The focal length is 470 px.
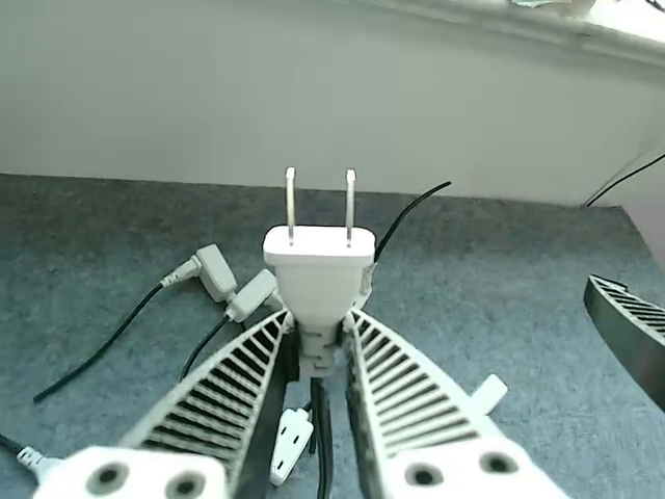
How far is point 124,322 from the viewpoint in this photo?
1.336 feet

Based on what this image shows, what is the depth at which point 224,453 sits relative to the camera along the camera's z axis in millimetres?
81

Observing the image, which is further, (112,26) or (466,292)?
(466,292)

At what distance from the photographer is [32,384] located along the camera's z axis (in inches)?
14.19

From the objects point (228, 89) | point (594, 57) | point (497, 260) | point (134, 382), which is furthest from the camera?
point (497, 260)

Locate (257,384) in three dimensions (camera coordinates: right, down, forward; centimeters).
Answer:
(-1.6, 2.9, 10.2)

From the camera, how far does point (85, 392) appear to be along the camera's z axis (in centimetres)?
36.7

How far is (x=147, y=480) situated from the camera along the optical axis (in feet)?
0.228

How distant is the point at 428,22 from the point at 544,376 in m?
0.376

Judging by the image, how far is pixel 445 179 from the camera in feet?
2.054

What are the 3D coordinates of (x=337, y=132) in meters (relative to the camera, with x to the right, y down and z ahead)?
(0.005, -0.132, 0.525)

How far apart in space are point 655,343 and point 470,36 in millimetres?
406

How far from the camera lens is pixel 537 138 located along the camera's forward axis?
0.599 meters

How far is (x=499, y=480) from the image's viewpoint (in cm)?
7.1

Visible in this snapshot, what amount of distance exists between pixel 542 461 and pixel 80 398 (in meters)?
0.404

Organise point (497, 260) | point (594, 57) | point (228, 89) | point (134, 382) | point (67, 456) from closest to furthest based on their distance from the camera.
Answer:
point (67, 456) < point (134, 382) < point (228, 89) < point (594, 57) < point (497, 260)

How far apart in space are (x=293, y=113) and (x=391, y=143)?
0.129m

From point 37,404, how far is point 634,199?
0.824 metres

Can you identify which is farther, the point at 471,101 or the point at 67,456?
the point at 471,101

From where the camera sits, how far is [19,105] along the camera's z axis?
42.1cm

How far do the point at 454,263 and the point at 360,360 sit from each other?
1.565 ft

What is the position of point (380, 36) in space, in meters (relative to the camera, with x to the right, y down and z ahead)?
(0.045, -0.201, 0.443)

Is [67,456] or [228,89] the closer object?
[67,456]
